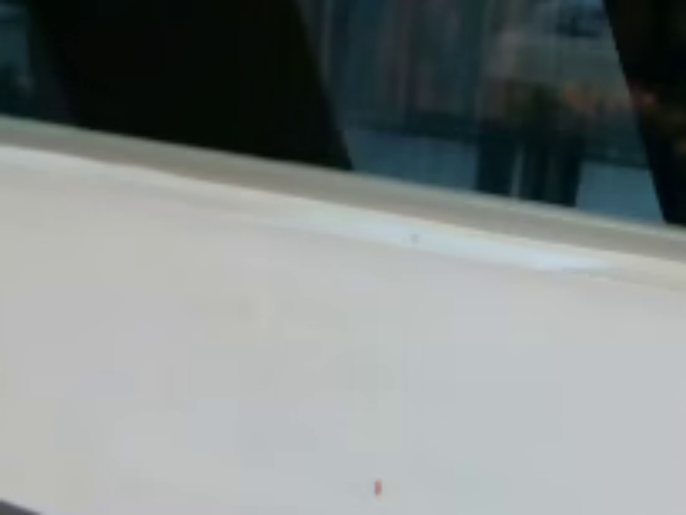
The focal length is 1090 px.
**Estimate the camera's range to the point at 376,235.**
70.4 centimeters

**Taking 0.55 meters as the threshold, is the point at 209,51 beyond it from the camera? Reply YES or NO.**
YES

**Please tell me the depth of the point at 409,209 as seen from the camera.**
70.4 centimeters

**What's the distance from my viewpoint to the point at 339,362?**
73.8 centimeters

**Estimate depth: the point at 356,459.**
75.5 centimeters

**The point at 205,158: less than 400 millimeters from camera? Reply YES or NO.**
NO

